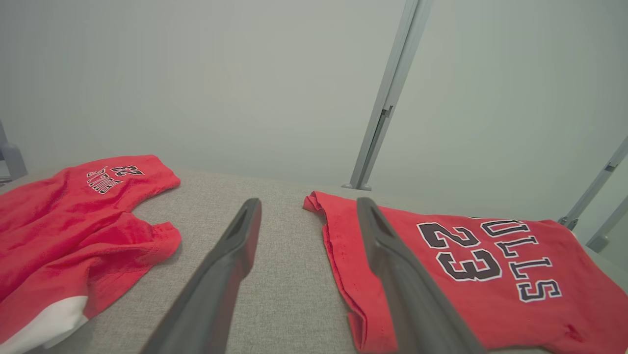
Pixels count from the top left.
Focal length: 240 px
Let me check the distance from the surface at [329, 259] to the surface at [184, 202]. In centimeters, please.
approximately 20.3 centimeters
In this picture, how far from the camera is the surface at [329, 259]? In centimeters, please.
approximately 26.6 centimeters
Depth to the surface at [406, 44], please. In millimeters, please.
approximately 614 millimeters
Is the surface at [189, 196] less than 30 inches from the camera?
yep
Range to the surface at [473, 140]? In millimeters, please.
approximately 771 millimeters
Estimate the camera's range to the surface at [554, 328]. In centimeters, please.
approximately 22.2 centimeters
